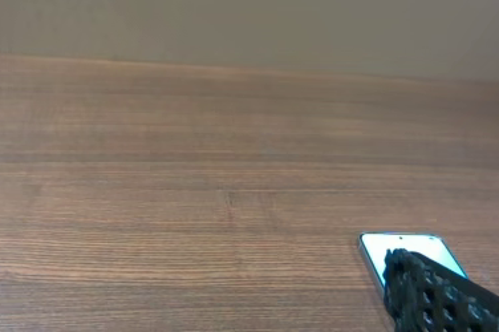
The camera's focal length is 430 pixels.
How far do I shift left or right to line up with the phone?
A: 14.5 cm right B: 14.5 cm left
A
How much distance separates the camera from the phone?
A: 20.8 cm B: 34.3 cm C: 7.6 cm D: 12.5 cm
B
